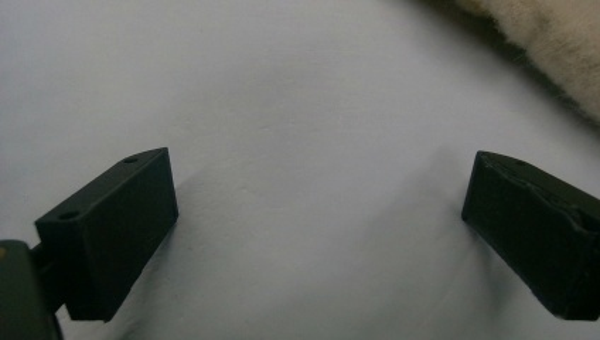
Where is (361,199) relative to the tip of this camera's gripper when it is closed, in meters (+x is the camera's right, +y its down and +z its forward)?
(0.010, 0.008, -0.010)

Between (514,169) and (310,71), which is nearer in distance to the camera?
(514,169)

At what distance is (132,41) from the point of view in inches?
5.02

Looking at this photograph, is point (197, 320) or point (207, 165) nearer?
point (197, 320)

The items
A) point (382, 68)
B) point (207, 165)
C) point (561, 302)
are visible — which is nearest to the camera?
point (561, 302)

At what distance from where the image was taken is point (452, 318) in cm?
8.7

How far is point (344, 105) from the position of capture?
118 millimetres

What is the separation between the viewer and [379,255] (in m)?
0.09

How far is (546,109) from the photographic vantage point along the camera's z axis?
4.74 inches

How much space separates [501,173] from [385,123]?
1.85 inches

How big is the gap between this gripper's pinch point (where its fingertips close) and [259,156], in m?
0.03

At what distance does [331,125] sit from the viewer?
0.11 metres

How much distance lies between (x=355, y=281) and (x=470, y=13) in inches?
5.20

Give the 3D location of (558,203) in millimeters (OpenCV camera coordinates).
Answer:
(53, 7, 62)

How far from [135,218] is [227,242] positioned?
3.1 centimetres

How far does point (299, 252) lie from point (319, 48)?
0.277 ft

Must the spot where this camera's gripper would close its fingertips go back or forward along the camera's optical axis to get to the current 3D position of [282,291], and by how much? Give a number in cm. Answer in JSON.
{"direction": "back", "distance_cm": 2.3}

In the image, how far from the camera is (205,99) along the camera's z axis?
0.382ft

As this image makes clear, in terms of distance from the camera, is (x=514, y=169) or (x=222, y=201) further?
(x=222, y=201)

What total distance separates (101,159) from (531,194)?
126 mm

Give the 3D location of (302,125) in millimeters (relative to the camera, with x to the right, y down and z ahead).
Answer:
(1, -16, 113)

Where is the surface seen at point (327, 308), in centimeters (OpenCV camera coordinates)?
(0.8, 3.9, 8.7)

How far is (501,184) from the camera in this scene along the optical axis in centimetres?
7.5

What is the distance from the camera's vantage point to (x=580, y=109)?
0.394 ft

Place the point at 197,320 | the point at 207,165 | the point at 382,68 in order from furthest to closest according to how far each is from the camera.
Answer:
the point at 382,68 > the point at 207,165 > the point at 197,320

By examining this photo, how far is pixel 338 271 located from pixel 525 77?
0.372 feet

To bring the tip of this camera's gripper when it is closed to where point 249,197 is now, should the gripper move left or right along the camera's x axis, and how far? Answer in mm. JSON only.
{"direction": "left", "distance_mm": 26}
